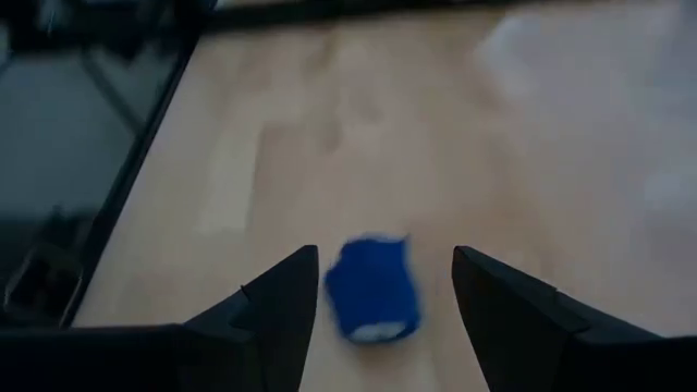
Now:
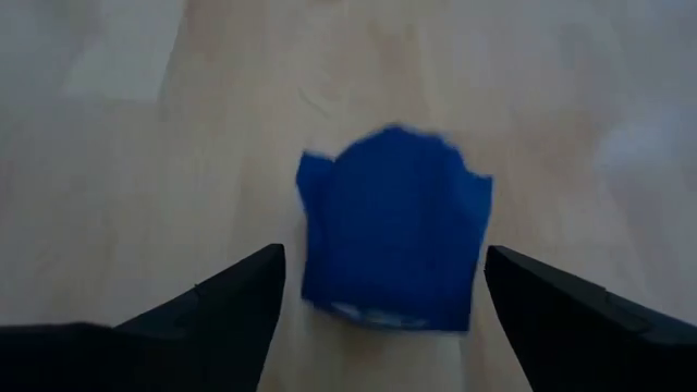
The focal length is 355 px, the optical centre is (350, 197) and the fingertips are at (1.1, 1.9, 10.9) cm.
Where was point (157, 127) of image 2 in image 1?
[245, 244]
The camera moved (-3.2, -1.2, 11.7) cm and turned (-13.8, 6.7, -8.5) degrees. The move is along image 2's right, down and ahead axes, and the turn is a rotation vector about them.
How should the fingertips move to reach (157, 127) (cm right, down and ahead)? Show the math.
In image 1: (245, 244)
Lens distortion: small
With the camera's turn undone = (245, 244) rotated by (13.8, -6.7, 8.5) degrees = (198, 138)
Disparity in x = 198 - 157 = 41 px
Pixels from centre = 198 - 350 = -152 px
Depth = (focal length * move right - pixels from centre * move ahead) / disparity = (355 * (-3.2) - (-152) * 11.7) / 41 = (-1136 - (-1778.4)) / 41 = 642.4 / 41 = 15.7 cm
Right of the camera = (x - centre x) * depth / focal length = (157 - 350) * 15.7 / 355 = -8.5 cm
Down from the camera = (y - centre y) * depth / focal length = (127 - 197) * 15.7 / 355 = -3.1 cm
Offset = (right, down, depth) - fingertips = (-8.5, -3.1, 15.7) - (1.1, 1.9, 10.9) = (-9.6, -5.0, 4.8) cm
Between the fingers? no
